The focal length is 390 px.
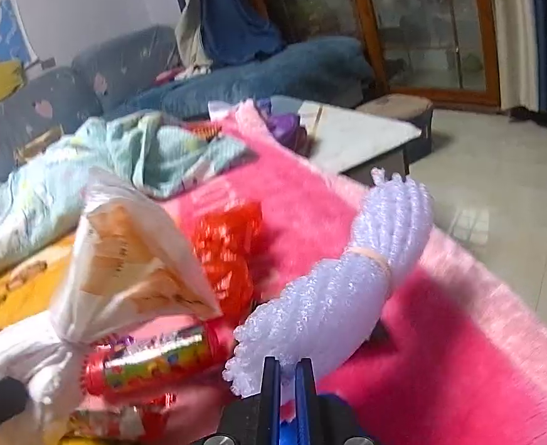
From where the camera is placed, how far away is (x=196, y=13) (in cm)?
226.9

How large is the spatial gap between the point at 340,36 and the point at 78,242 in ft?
7.837

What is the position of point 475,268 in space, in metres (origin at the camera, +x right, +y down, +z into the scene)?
(0.137, 0.028, 0.236)

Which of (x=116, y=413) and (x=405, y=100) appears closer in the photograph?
(x=116, y=413)

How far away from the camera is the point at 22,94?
2.126m

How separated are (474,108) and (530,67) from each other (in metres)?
0.507

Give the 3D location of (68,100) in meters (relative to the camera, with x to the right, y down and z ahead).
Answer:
(-1.408, -0.888, 2.312)

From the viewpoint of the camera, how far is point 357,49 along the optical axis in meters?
2.102

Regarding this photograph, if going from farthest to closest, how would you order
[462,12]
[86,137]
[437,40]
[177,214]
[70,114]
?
[70,114]
[437,40]
[462,12]
[86,137]
[177,214]

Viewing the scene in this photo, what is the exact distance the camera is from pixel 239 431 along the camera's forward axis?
8.4 cm

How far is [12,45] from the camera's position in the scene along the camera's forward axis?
217.5 cm

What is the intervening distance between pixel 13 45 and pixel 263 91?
6.996 ft

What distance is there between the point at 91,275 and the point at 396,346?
0.166 m

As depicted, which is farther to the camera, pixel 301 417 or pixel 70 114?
pixel 70 114

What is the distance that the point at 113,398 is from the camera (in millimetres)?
226

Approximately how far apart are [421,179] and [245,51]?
4.725 feet

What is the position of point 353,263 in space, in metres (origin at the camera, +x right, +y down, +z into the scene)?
(0.034, 0.017, 0.161)

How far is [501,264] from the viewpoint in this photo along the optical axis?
38.00 inches

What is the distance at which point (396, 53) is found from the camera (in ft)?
7.394

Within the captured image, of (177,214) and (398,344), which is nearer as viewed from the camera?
(398,344)

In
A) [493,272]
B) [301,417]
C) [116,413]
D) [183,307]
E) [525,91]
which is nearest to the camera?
[301,417]

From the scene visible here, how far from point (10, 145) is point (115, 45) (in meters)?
1.112

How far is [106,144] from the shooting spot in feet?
1.707
